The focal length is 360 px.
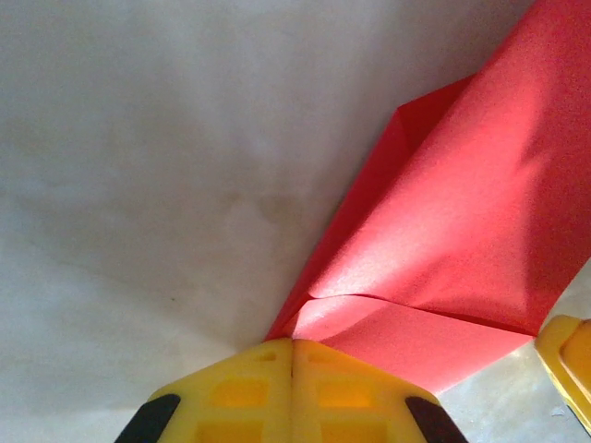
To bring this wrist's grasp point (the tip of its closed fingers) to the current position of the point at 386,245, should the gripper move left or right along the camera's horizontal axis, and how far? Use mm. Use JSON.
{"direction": "right", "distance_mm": 21}

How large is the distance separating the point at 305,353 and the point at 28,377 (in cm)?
5.7

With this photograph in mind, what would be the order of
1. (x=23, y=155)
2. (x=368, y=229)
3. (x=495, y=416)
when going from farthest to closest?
(x=495, y=416), (x=368, y=229), (x=23, y=155)

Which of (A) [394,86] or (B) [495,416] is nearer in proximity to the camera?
(A) [394,86]

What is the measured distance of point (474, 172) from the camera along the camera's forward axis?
8.0 cm

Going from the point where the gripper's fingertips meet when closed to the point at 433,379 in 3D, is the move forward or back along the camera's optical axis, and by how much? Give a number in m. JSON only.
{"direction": "forward", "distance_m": 0.021}

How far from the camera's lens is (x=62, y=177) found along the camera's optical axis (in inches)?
2.39

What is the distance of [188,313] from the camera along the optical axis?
0.259 ft

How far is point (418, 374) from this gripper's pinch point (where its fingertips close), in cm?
4.3

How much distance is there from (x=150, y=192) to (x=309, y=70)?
3.7 cm

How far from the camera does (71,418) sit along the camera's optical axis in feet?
0.264

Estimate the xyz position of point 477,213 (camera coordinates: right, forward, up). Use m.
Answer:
(0.045, 0.087, 0.003)

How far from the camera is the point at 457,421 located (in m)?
0.136

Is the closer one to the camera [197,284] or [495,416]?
[197,284]

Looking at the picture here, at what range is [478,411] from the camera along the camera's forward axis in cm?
13.8

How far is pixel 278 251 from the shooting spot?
0.080 m

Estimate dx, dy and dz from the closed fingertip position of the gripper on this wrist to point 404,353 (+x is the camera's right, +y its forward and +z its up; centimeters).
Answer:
(3.2, 0.9, -0.2)

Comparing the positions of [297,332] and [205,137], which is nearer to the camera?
[205,137]

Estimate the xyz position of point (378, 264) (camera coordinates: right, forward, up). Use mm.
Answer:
(21, 84, -9)

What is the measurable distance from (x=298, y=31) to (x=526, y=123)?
0.176ft

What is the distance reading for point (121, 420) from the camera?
8.5cm

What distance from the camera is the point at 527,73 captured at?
72 mm

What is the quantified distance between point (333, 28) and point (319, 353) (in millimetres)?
66

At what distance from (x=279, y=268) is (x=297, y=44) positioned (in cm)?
4.5

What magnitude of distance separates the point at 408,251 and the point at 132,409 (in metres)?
0.075

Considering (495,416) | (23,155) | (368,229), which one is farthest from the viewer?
(495,416)

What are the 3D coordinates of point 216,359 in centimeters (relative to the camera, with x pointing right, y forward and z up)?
(-1.7, 8.7, -3.2)
